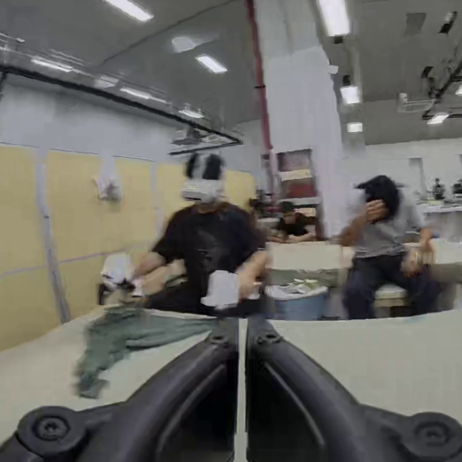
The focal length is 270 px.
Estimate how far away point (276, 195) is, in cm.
404.0
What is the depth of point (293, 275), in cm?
190.6
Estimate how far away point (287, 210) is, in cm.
331.1
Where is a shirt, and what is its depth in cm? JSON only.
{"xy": [218, 240], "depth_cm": 137.5}
